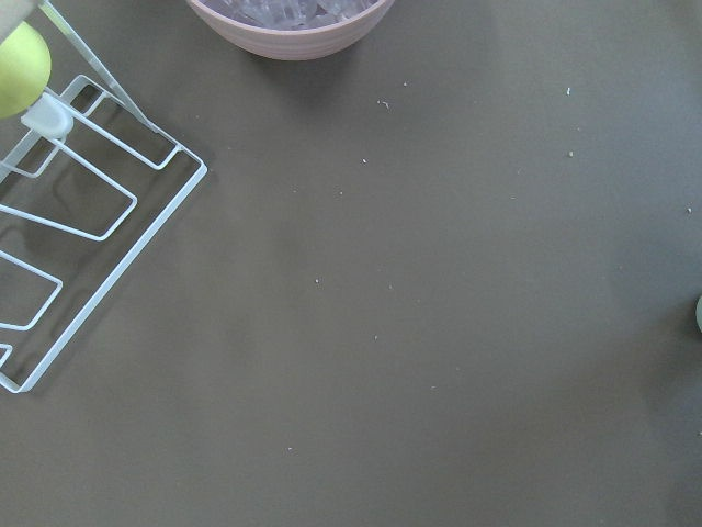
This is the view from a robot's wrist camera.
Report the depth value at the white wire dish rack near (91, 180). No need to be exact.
around 41 cm

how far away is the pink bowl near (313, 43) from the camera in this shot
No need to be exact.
around 36 cm

